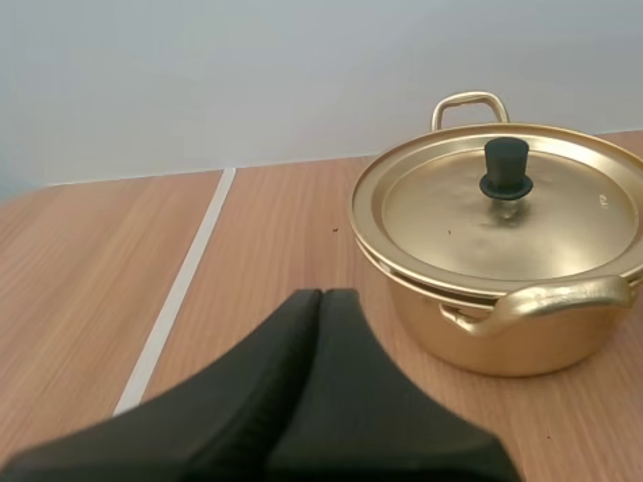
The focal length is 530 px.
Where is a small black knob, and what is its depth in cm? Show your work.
Location: (508, 165)
Edges: (506, 137), (506, 201)
Size in the image = 201 - 137 = 64 px
Actual size: about 3.3 cm
Depth = focal length * actual size / size in the image = 530 * 3.3 / 64 = 27.3 cm
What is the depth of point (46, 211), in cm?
47.0
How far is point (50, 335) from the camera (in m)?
0.331
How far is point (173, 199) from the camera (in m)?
0.468
